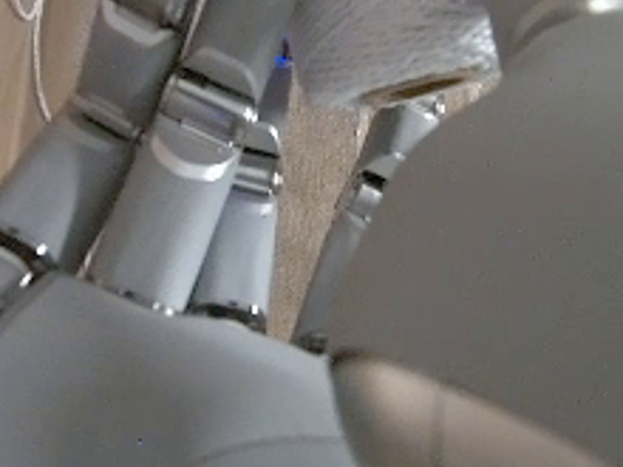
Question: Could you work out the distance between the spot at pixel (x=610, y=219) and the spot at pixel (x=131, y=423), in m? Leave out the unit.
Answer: 0.047

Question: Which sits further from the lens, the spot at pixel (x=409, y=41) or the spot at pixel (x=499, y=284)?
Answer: spot at pixel (x=409, y=41)

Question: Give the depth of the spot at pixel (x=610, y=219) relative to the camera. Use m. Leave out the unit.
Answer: 0.053

